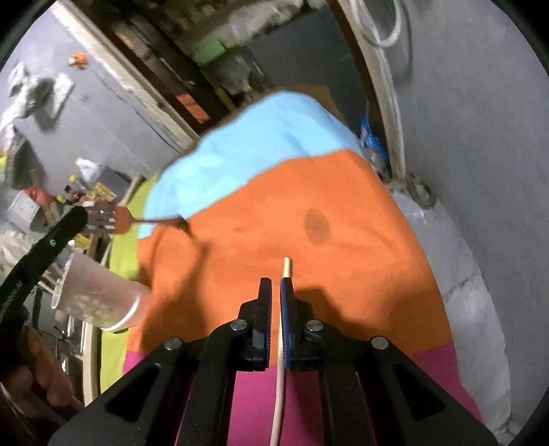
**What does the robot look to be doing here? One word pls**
Grasping

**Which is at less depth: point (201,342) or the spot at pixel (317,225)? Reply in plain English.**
Should be point (201,342).

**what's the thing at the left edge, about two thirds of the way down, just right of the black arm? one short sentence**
It's a white cup or mug-like container.

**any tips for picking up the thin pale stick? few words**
Grip gently, don't snap it.

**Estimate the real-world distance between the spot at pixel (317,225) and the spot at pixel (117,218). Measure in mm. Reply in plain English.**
Just about 166mm.

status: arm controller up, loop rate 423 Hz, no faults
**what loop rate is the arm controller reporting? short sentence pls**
The loop rate is 423 Hz.

